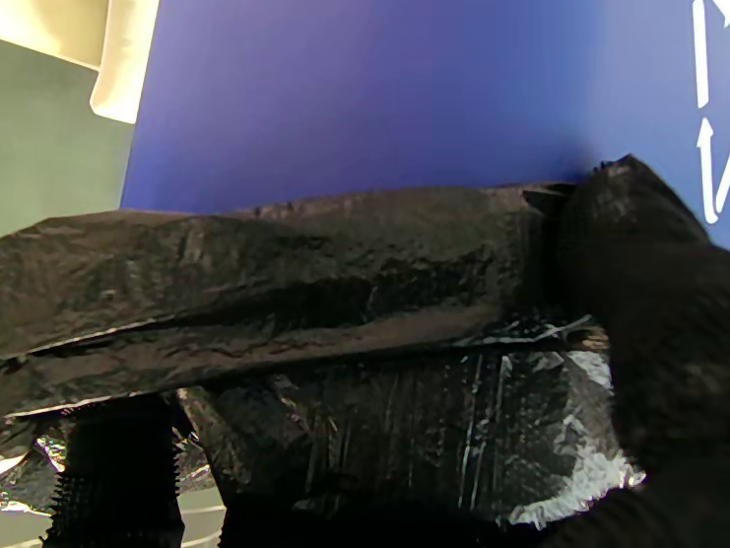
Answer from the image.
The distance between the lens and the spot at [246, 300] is 0.08 m.
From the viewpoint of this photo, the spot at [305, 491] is 0.09 m away.
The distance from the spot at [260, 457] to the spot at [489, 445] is 0.04 m.
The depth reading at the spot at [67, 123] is 0.52 m.
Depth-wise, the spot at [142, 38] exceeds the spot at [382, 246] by 0.46 m.
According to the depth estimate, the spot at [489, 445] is 0.09 m from the camera.
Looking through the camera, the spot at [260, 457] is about 0.09 m away.
